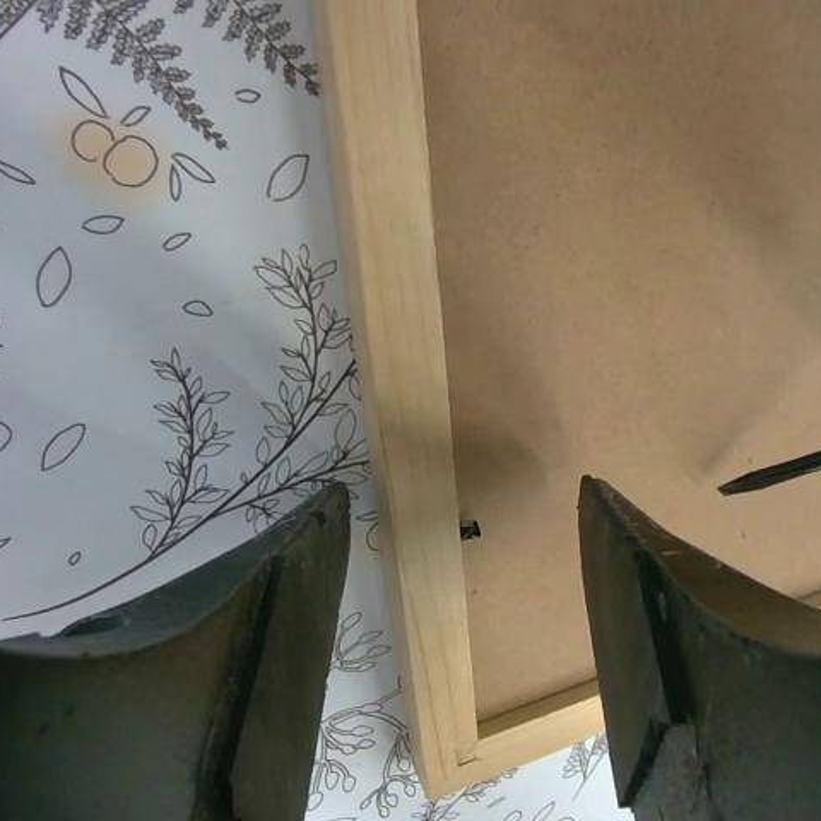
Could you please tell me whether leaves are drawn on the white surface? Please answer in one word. Yes
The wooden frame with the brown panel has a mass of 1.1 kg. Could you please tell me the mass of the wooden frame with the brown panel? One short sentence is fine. The wooden frame with the brown panel has a mass of 1.1 kg.
What direction, left or right, puts the gripper in line with the light wooden strip seen at (x=392, y=342)? Reply in plain English. My answer: left.
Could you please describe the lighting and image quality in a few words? Soft indoor light, slightly grainy
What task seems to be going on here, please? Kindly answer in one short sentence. The gripper seems to be about to grasp or handle the edge of a wooden-framed board.
